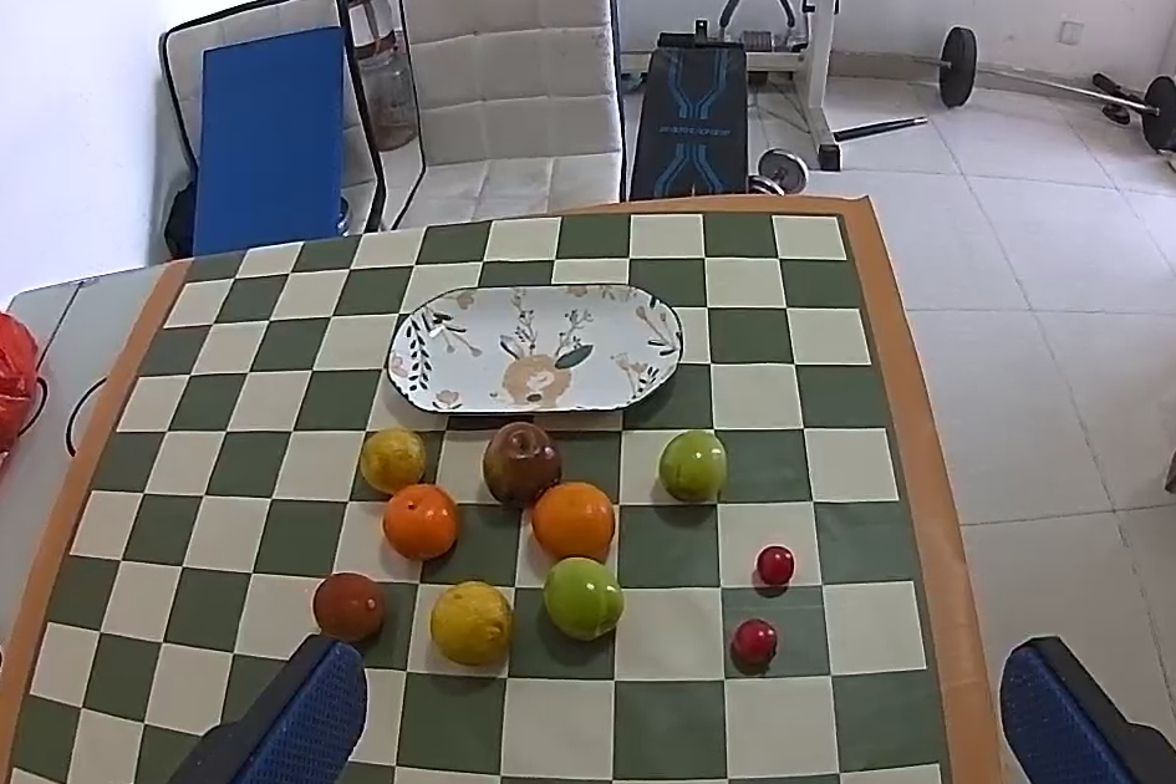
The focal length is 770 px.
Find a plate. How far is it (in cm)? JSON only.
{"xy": [532, 349], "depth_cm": 72.7}
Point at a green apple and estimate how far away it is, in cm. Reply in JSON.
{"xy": [579, 590], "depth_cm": 53.7}
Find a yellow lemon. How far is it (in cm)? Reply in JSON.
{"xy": [469, 619], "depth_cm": 51.6}
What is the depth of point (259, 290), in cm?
79.5
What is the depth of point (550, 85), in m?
1.340
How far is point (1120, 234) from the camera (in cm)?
205.3
